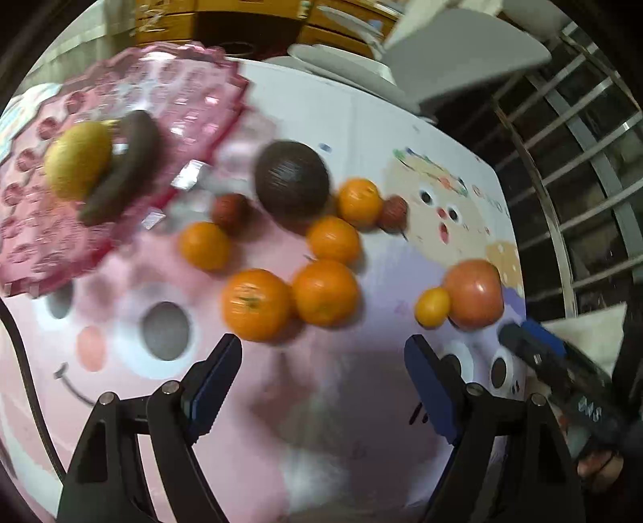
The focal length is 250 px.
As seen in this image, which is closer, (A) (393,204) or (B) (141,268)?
(B) (141,268)

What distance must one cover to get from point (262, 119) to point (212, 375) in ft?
0.810

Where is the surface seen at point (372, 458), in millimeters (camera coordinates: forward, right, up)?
(160, 43, -152)

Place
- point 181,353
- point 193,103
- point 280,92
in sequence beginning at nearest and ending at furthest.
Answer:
point 181,353 → point 193,103 → point 280,92

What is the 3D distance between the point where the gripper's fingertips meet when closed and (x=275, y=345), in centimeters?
5.0

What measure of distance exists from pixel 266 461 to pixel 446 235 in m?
0.280

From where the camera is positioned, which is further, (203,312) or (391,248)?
(391,248)

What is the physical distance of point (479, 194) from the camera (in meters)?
0.316

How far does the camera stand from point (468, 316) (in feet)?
0.624

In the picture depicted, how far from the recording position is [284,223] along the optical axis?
195 millimetres

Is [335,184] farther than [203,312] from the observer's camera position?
Yes

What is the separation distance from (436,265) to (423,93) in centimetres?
41.4

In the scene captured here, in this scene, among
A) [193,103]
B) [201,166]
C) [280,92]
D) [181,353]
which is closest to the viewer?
[201,166]

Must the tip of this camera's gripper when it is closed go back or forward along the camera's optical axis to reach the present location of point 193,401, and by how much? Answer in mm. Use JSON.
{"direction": "back", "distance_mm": 65}

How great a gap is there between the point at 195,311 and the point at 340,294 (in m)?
0.100

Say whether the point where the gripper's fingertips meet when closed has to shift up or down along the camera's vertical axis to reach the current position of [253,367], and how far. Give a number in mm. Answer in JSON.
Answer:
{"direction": "down", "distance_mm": 29}

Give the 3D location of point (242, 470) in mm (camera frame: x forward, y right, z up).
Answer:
(129, -56, -141)

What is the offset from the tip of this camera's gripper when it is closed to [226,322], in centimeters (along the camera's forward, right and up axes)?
(0.8, -5.6, 0.5)

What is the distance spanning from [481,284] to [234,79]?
269mm

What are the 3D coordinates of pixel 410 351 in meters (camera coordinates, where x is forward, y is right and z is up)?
(0.106, 0.042, -0.036)

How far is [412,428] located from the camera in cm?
17.7

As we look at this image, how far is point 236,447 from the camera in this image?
135 millimetres

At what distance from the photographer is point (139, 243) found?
153 millimetres

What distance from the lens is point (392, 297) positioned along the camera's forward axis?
0.207 m

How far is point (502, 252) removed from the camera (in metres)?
0.294

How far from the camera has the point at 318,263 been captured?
0.159 metres

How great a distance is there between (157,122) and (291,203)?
17.1cm
